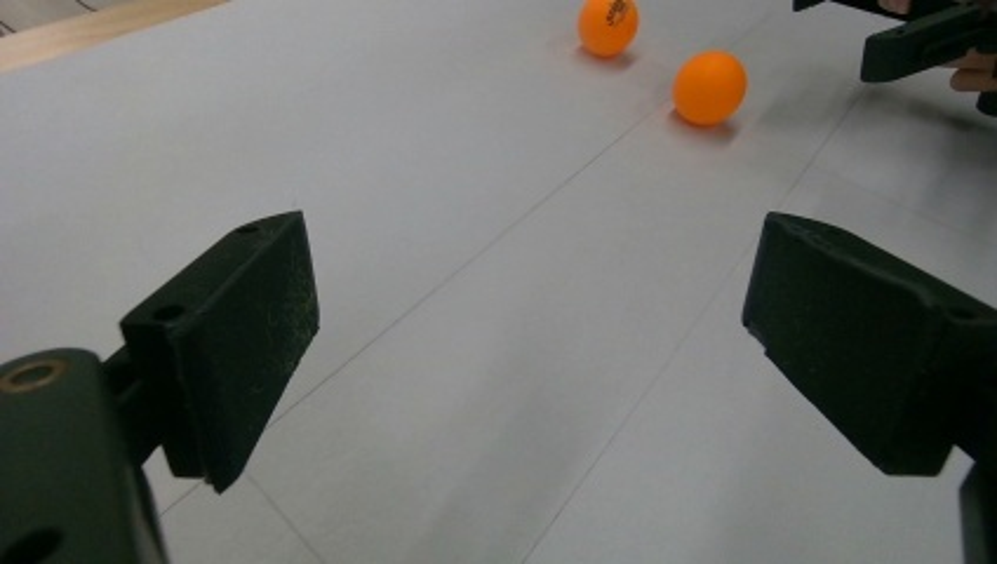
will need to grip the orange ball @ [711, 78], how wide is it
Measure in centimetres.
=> 3.9 cm.
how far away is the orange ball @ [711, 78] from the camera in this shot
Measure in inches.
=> 11.1 in.
